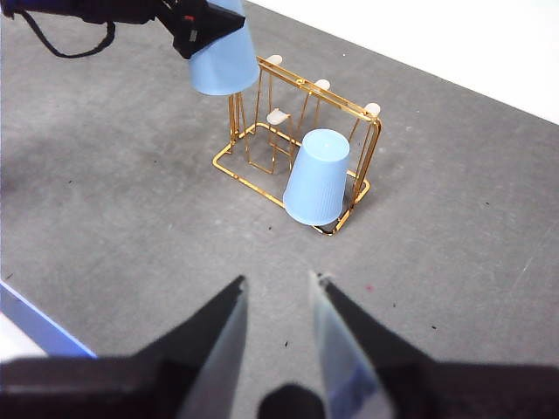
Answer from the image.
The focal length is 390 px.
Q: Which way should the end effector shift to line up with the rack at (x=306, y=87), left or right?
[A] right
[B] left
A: A
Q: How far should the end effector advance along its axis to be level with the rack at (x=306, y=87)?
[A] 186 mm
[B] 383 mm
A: B
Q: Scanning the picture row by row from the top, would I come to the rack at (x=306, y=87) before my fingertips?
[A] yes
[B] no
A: A
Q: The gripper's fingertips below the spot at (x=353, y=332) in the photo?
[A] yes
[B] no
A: B
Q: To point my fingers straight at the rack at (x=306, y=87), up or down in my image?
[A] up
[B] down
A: A
